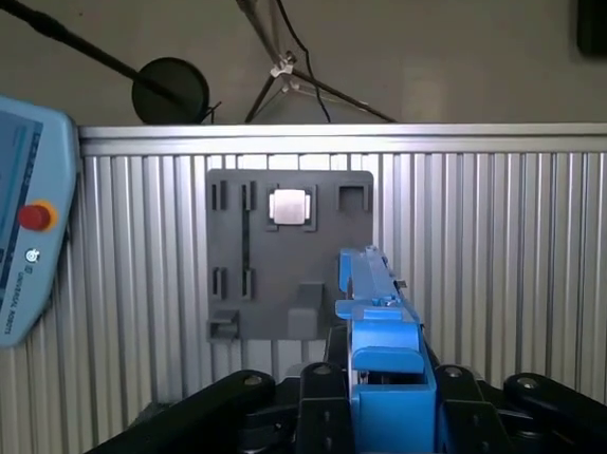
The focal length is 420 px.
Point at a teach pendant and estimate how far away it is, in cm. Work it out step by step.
Pixel: (33, 229)
Opposite edges: (40, 107), (40, 316)
Size in pixels = 316 - 107 = 209 px
Physical size ≈ 25.0 cm
Depth = focal length × physical size / size in pixels = 420 × 25.0 / 209 = 50.2 cm
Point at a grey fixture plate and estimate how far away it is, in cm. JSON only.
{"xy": [254, 259], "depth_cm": 52.1}
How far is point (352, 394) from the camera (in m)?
0.11
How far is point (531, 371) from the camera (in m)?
0.54
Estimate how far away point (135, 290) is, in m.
0.53
